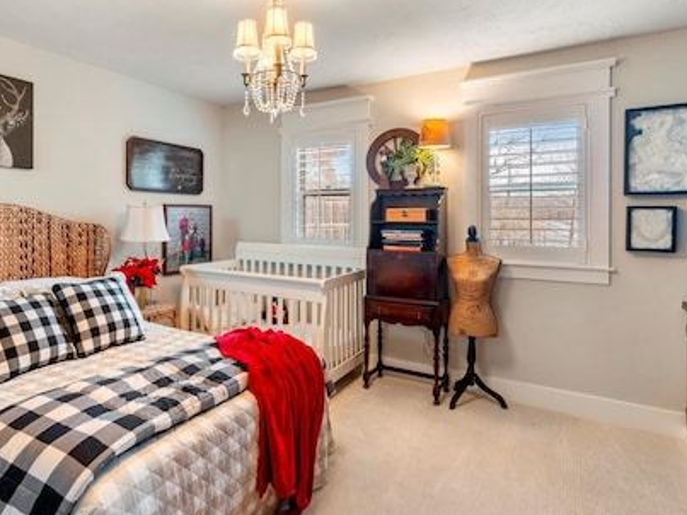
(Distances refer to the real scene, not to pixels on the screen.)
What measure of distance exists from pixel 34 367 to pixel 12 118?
5.59ft

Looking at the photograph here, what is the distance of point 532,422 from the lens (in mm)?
3364

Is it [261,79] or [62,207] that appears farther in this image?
[62,207]

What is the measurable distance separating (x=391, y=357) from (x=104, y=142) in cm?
293

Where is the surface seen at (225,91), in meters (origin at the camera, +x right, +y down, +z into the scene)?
(-1.09, -1.53, 4.03)

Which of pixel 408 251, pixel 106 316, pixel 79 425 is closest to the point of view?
pixel 79 425

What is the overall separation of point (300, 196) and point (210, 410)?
2.79 meters

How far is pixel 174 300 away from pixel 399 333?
1.99m

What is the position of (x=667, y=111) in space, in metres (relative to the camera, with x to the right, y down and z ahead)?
(1.95, -0.92, 3.15)

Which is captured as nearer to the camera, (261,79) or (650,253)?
(261,79)

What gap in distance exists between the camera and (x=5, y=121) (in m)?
2.62

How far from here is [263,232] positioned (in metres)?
4.54

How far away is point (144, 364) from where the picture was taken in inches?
85.6

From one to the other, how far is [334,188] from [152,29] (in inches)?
81.5

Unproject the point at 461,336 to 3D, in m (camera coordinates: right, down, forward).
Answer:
(0.88, 0.60, 3.90)

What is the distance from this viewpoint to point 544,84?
3414 millimetres

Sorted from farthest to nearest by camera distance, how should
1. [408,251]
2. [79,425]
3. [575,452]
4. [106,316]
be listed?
[408,251] > [575,452] > [106,316] > [79,425]

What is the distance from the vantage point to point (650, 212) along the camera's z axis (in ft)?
10.7

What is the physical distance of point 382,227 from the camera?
371 centimetres

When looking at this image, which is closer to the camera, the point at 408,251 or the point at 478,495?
the point at 478,495

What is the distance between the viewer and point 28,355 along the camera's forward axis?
200 centimetres

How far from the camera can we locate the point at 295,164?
4318mm

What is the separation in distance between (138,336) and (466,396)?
241cm
